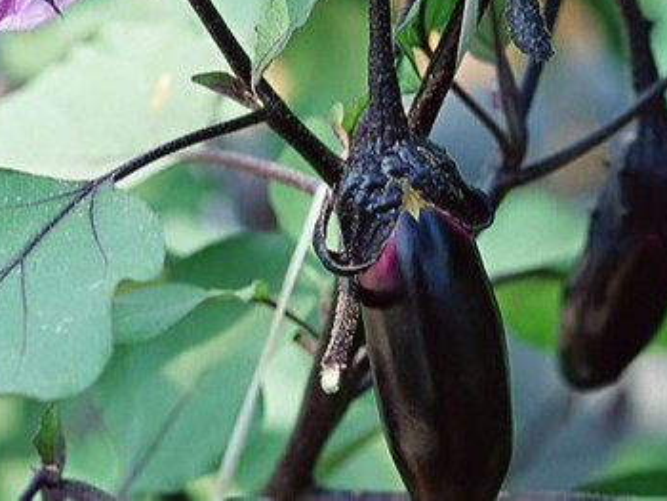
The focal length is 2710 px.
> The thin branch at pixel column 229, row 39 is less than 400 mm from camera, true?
Nope
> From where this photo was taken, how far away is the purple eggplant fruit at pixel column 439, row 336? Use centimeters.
The purple eggplant fruit at pixel column 439, row 336 sits about 51.1 cm away.
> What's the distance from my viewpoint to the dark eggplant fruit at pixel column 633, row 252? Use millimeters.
The depth is 667 mm.
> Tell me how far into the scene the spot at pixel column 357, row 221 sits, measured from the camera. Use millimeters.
About 516 mm from the camera.
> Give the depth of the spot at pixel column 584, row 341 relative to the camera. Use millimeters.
I'd say 694 mm.
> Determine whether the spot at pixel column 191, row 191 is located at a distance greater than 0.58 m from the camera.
Yep
